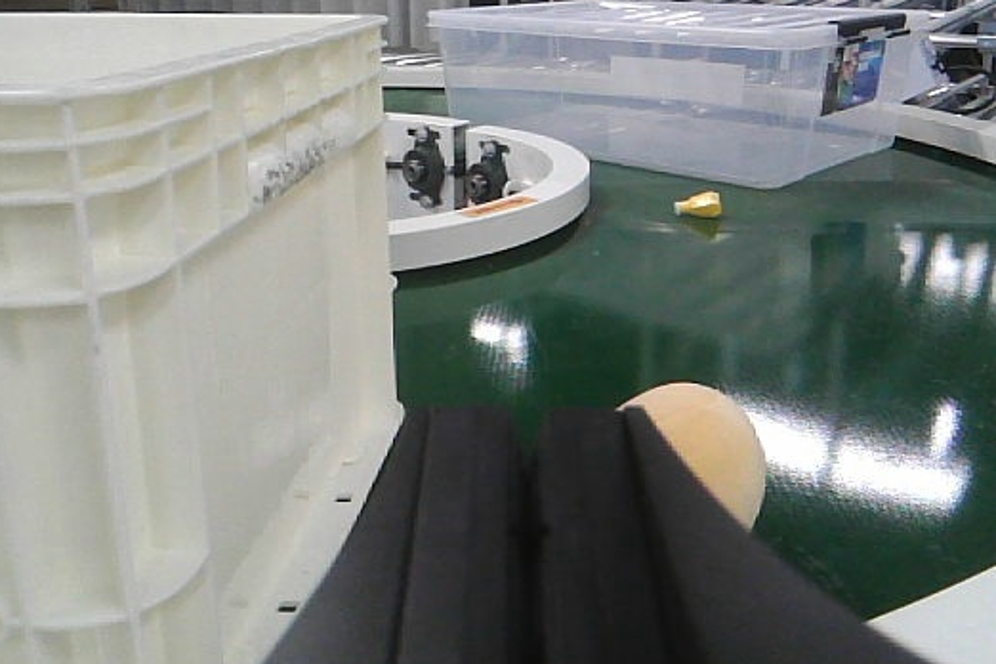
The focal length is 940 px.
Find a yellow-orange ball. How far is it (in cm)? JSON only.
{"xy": [712, 439], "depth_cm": 40.4}
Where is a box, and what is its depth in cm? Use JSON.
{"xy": [144, 317], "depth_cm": 26.0}
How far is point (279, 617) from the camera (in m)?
0.369
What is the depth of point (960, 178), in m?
1.079
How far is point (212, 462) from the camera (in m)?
0.327
